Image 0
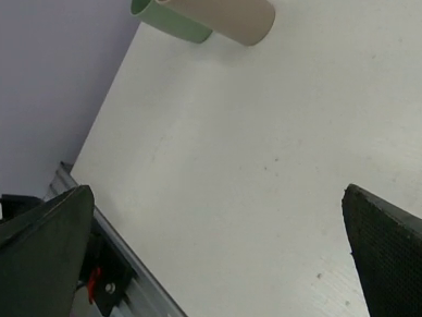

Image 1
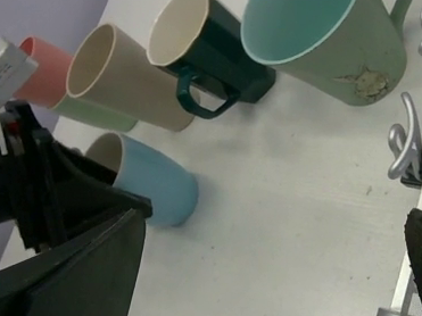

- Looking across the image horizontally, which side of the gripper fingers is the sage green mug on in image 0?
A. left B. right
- A
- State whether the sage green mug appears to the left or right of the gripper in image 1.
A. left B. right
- B
